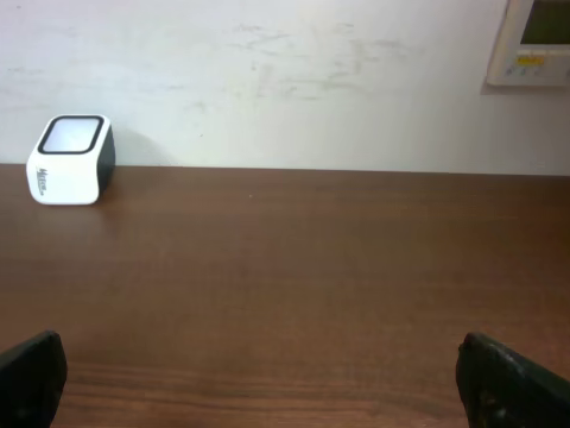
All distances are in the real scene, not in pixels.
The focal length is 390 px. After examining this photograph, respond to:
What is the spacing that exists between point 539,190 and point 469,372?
0.631 m

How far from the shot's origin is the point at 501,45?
552mm

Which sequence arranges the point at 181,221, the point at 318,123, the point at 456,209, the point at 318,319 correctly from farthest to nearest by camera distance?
the point at 318,123
the point at 456,209
the point at 181,221
the point at 318,319

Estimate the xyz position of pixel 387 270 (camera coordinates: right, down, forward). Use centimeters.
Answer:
(10.7, 5.9, 41.6)

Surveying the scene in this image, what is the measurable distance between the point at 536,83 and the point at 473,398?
24.84 inches

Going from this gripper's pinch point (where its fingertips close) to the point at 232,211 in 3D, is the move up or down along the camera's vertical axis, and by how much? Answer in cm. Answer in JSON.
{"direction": "up", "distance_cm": 3.8}

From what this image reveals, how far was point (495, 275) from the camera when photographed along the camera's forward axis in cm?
42.1

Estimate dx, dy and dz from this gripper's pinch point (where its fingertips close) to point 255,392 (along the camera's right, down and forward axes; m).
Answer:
(-0.014, 0.094, 0.181)

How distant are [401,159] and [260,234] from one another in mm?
309

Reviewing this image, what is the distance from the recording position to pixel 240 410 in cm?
26.3

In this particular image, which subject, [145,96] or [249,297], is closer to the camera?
[249,297]

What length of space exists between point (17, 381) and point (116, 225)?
41.6 centimetres

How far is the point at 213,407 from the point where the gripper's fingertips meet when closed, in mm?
201

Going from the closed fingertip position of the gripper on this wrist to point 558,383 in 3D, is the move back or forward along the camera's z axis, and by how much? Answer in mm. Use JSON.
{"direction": "back", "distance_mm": 23}

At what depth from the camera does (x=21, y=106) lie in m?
0.565

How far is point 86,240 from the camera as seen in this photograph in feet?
1.404

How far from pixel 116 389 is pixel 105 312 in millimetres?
85

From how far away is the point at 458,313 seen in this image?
36.5 cm

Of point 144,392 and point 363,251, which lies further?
point 363,251

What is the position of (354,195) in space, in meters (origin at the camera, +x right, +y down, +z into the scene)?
(0.099, -0.027, 0.568)

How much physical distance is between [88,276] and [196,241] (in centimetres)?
12.0

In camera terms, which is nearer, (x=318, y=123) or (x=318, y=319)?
(x=318, y=319)

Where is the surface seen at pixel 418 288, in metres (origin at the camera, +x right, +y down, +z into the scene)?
(0.131, 0.073, 0.391)

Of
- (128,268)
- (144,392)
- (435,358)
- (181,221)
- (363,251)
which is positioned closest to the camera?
(144,392)

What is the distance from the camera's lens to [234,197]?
0.540 metres

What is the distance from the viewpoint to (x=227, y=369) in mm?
292

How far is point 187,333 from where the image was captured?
32.0 centimetres
